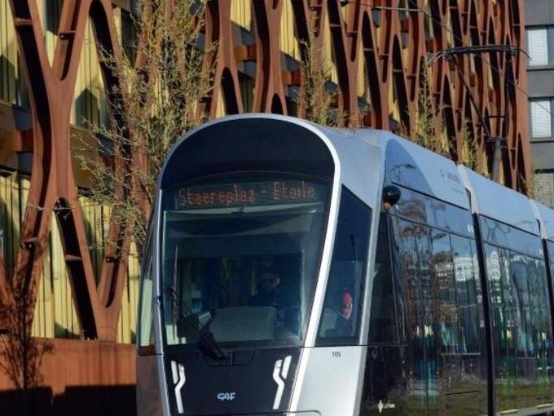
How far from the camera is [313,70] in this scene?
103 feet

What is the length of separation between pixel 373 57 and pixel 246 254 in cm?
3052

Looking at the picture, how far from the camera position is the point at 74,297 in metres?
26.9

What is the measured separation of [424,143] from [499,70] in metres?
25.5

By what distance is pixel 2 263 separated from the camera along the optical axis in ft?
78.7

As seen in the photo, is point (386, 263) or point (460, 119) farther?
point (460, 119)

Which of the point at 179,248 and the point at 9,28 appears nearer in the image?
the point at 179,248

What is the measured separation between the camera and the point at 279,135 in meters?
15.4

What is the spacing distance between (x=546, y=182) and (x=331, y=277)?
65660 millimetres

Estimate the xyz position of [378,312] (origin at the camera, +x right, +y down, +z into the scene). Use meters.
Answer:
(0.96, 0.99, 15.13)

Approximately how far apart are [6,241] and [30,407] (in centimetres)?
320

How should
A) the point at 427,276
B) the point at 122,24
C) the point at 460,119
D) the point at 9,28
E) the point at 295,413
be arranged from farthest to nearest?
the point at 460,119 > the point at 122,24 > the point at 9,28 > the point at 427,276 > the point at 295,413

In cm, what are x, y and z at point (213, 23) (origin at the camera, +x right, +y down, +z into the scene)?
(-129, -378, 3260)

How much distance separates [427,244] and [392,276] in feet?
5.09

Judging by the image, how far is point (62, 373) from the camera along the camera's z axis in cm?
2496

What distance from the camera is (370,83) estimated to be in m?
45.0

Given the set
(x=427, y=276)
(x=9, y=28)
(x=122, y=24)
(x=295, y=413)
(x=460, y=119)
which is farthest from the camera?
(x=460, y=119)

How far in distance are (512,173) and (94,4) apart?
37778 mm

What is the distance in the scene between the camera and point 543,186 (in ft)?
252

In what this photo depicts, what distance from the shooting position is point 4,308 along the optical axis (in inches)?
931

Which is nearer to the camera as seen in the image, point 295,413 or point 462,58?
point 295,413

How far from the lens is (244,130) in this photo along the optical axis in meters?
15.4

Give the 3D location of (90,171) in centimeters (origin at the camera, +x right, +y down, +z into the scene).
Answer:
(-303, -59, 2591)
